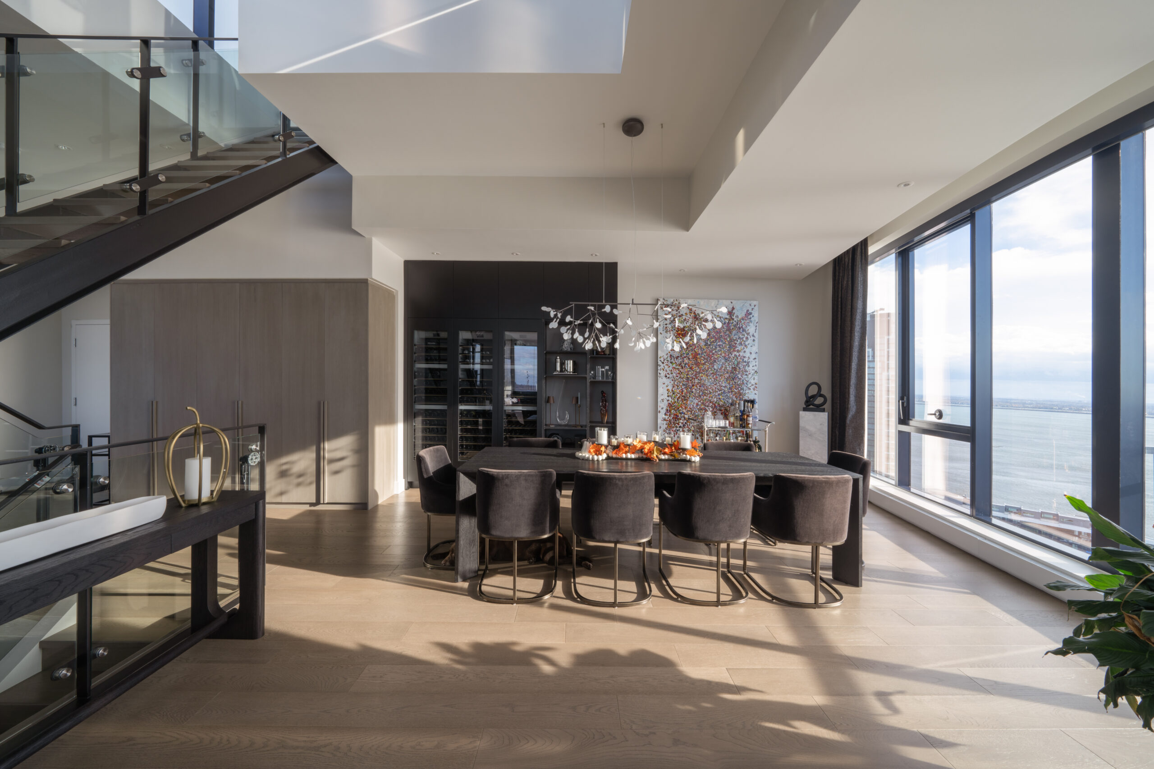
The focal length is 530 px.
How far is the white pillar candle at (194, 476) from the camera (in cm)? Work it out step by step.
Edges: (196, 457), (195, 500)
True size: about 20.0 cm
Apparent size = sqrt((196 - 195)^2 + (500 - 457)^2) = 43 px
Depth = focal length * true size / apparent size = 530 * 20.0 / 43 = 246.5 cm
